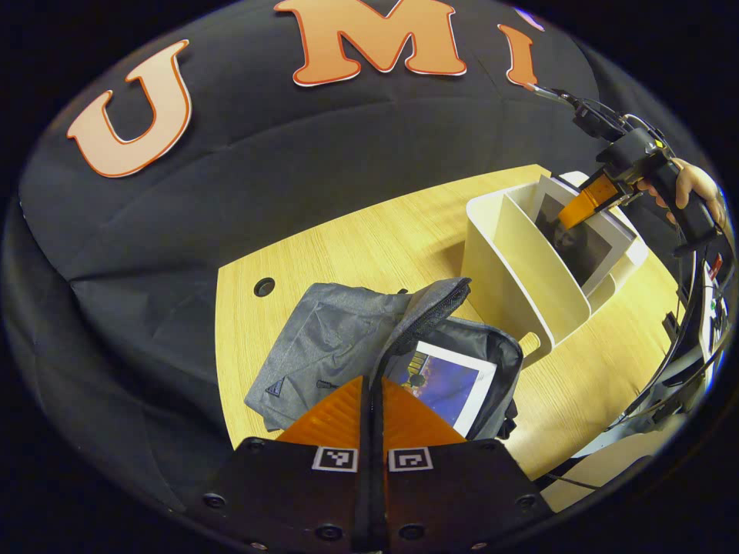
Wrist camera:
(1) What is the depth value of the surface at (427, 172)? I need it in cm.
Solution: Around 58.6 centimeters.
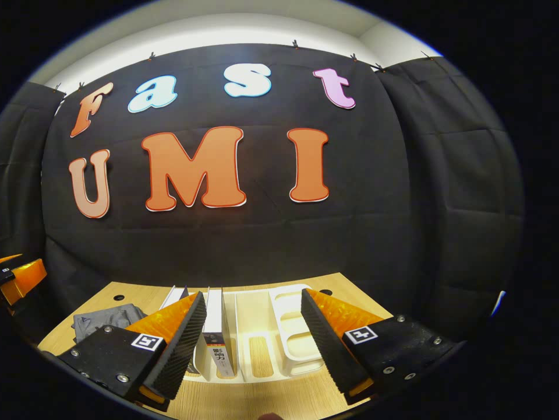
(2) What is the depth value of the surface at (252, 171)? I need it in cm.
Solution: Around 58.5 centimeters.
